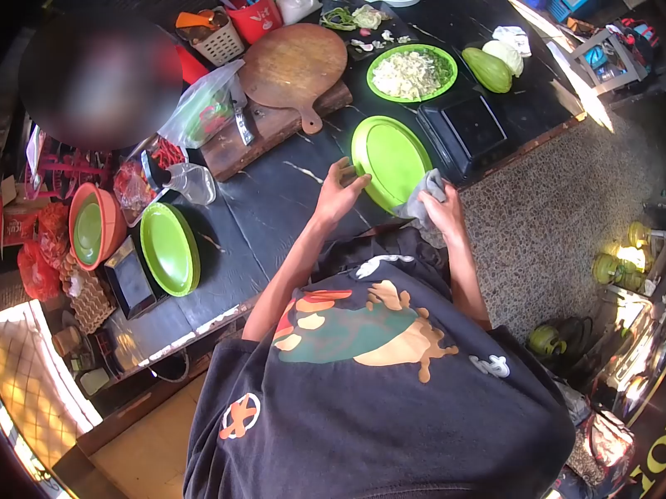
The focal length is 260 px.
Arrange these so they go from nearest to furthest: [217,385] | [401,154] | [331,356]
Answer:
1. [331,356]
2. [217,385]
3. [401,154]

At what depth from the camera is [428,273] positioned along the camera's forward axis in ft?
1.22

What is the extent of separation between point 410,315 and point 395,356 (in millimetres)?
66

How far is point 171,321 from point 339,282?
564mm

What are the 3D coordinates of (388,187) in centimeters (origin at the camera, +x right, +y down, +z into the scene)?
(11.6, -13.1, 51.7)

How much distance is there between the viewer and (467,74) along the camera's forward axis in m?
0.48

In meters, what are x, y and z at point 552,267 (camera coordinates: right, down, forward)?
(1.534, 0.133, 1.293)

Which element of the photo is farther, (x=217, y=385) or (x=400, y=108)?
(x=400, y=108)

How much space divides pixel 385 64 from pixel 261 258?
0.55 m

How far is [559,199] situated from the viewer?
3.970ft

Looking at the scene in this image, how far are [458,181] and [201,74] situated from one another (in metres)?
0.70

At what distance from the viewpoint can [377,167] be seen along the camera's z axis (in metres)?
0.52

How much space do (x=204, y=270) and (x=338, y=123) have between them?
48.9cm

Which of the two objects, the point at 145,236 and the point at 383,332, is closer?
the point at 383,332

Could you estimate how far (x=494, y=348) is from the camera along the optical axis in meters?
0.22

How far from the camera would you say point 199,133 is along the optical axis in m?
0.49

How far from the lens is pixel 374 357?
22.4cm

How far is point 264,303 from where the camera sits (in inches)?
15.62

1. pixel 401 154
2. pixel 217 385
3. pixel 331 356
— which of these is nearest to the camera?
pixel 331 356

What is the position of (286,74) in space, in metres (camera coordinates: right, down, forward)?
(-0.112, -0.399, 0.479)

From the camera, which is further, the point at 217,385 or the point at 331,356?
the point at 217,385

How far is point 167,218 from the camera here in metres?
0.53

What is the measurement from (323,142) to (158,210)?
439mm
